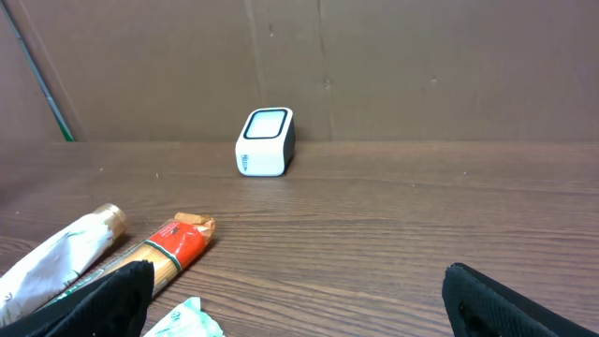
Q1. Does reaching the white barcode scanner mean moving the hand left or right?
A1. Easy: left.

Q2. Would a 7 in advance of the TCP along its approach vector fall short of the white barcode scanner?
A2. yes

